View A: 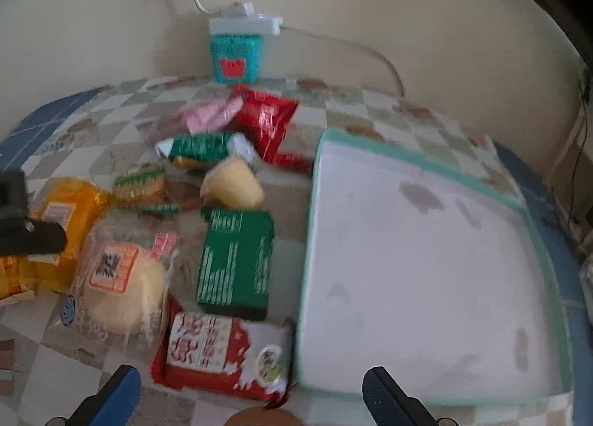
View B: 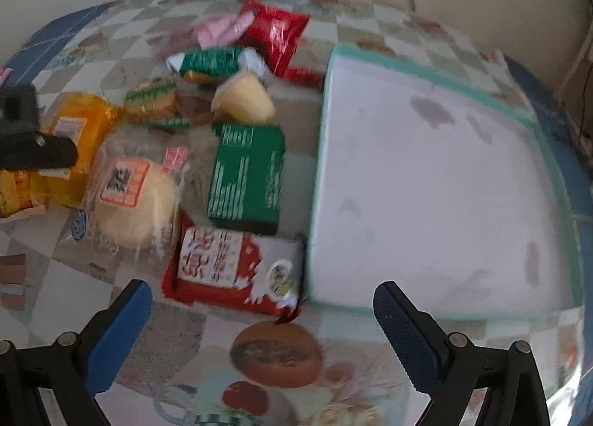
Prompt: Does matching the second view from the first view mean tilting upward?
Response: No.

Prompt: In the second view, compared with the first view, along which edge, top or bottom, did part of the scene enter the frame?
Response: Bottom.

